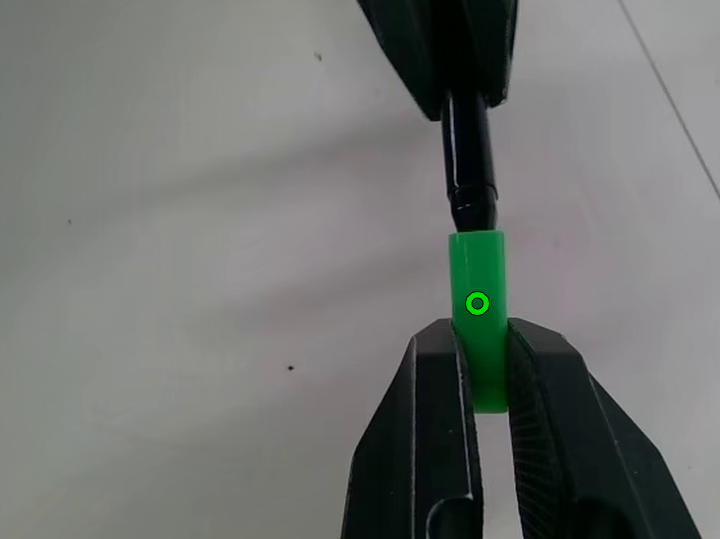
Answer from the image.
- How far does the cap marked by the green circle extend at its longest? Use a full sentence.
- Measured along its longest side, the cap marked by the green circle is about 0.034 m.
